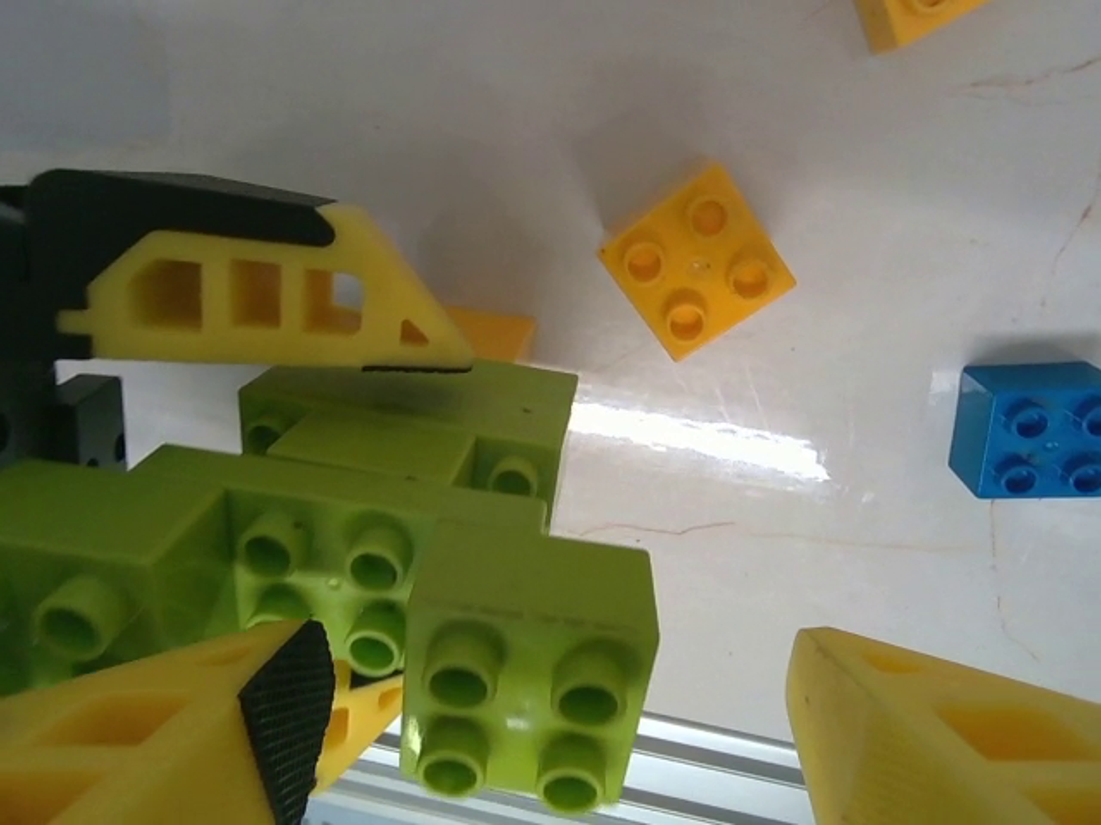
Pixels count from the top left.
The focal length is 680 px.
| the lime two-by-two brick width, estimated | 0.030 m |
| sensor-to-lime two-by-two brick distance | 0.085 m |
